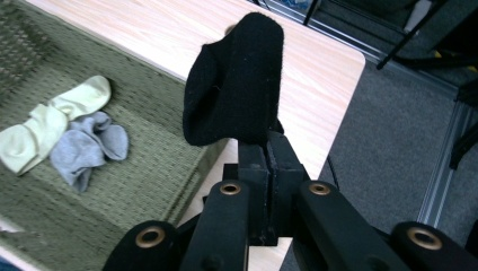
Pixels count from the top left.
Compute the depth of the light grey sock located at (77, 155) in camera coordinates.
a. 15 in
b. 8 in

a.

